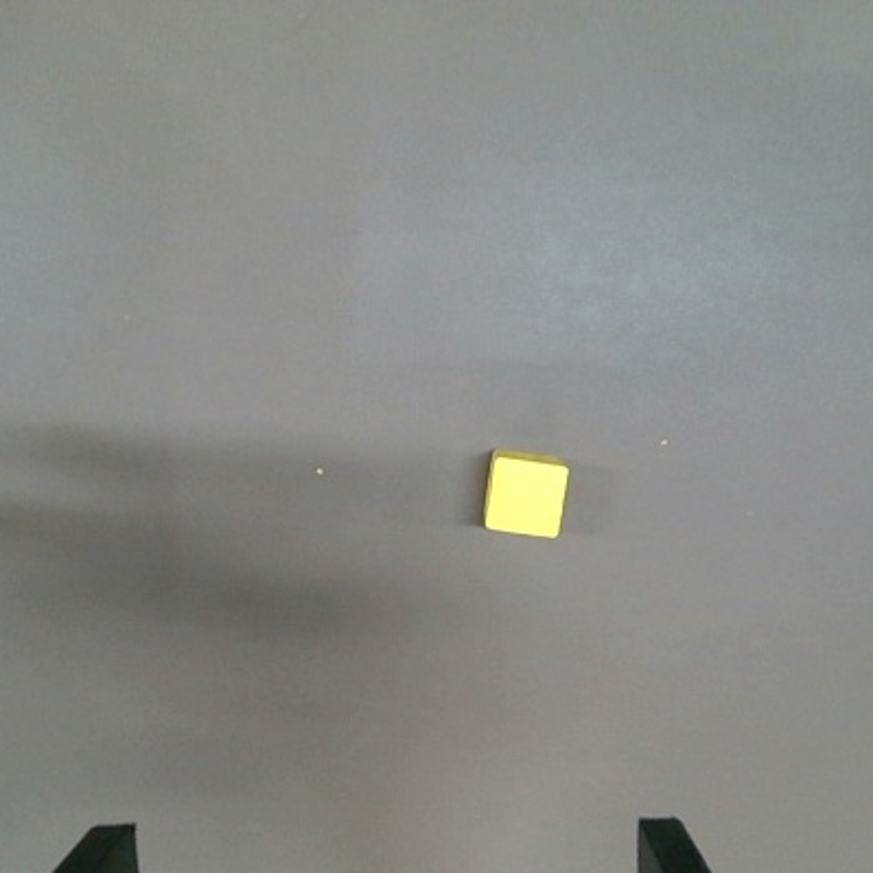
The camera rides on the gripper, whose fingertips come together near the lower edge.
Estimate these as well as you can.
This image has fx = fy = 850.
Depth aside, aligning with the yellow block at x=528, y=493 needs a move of 7.1 centimetres right and 3.6 centimetres up.
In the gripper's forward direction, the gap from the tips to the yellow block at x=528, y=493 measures 41.3 centimetres.
